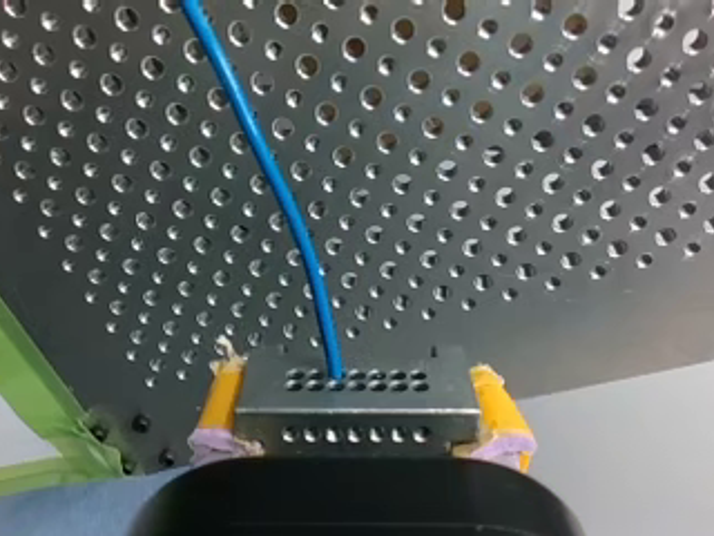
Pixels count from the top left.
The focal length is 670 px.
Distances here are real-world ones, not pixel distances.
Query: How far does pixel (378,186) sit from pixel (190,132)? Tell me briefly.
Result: They're about 8.3 centimetres apart.
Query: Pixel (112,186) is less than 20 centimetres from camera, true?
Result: No.
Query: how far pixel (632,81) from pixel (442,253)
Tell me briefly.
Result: About 10.4 centimetres apart.
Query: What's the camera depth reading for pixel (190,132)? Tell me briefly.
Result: Depth: 28.7 centimetres.
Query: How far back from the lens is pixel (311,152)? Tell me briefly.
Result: I'd estimate 28.8 centimetres.
